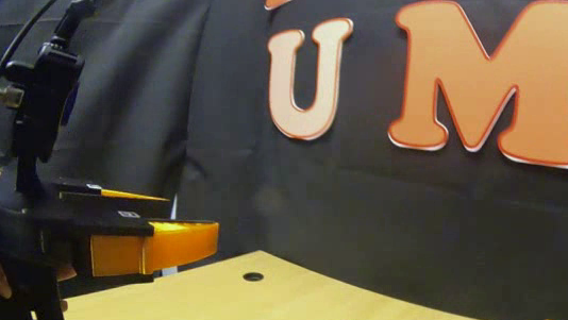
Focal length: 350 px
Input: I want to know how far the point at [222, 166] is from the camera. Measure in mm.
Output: 911 mm
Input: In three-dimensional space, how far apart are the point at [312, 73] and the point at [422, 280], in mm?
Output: 490 mm
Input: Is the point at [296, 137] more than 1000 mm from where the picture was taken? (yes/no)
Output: no
